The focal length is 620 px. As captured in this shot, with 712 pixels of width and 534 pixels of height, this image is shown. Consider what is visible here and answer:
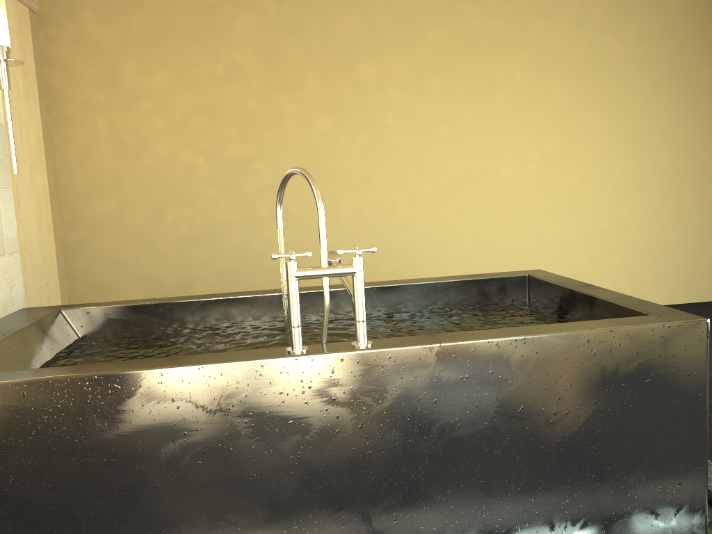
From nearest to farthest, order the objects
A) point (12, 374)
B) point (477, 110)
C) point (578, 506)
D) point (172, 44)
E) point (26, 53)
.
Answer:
point (12, 374) < point (578, 506) < point (26, 53) < point (172, 44) < point (477, 110)

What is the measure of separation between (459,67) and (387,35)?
0.62m

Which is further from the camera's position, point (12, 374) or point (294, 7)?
point (294, 7)

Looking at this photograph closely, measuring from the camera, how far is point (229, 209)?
4739mm

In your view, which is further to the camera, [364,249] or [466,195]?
[466,195]

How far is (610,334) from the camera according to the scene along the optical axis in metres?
1.60

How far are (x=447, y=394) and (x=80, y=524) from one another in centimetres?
94

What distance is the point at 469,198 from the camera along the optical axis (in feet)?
16.3

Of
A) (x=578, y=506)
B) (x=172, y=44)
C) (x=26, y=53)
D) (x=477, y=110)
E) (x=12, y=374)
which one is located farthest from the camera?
(x=477, y=110)

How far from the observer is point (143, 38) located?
179 inches

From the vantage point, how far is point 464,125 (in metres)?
4.90

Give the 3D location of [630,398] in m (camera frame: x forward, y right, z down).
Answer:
(1.62, 0.72, 0.37)

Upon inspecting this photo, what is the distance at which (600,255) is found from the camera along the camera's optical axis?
5164 millimetres

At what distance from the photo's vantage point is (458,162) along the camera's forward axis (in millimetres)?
4930

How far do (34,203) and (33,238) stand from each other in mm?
240

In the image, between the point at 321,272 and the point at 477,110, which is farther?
the point at 477,110

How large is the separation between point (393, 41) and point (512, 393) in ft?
12.4

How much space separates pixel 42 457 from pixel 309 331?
3.27 feet

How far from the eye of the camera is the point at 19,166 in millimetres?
3909

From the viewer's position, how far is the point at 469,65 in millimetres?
4858

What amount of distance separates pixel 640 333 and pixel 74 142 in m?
4.20

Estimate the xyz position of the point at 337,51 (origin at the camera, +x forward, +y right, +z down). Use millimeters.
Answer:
(4717, -141, -1580)

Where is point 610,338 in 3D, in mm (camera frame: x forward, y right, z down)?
(1599, 661, 211)
